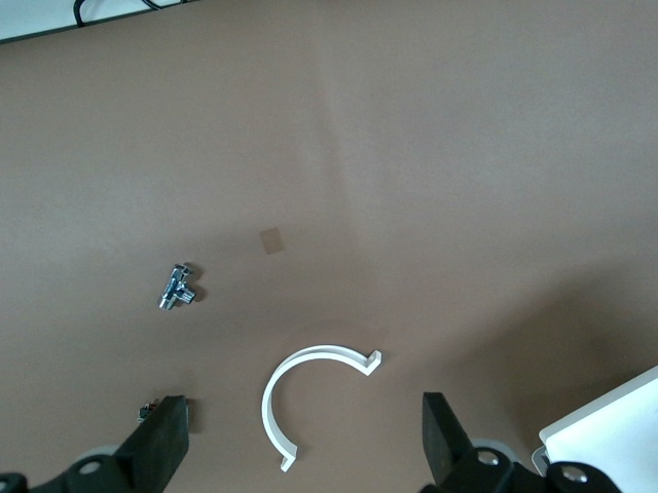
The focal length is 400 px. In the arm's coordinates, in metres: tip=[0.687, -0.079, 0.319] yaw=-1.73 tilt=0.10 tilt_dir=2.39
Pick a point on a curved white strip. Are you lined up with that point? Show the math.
Curved white strip: at (336, 353)
Spot straight below the gripper: (338, 256)
Error right in the picture ≈ -0.004 m
Error up in the picture ≈ -0.119 m
Picture right, in the arm's axes = (cos(yaw), sin(yaw)) = (cos(-1.73), sin(-1.73)) = (-0.159, -0.987)
Picture up, in the arm's axes = (-sin(yaw), cos(yaw)) = (0.987, -0.159)
Move = error right × picture right + error up × picture up = -0.004 × (-0.159, -0.987) + (-0.119) × (0.987, -0.159) = (-0.117, 0.023) m
Goal = tip + move = (0.687, -0.079) + (-0.117, 0.023) = (0.570, -0.056) m
Distance to move = √((-0.117)² + 0.023²) = 0.119 m
Lined up (within 0.02 m)? 0.119 ≥ 0.02, so no
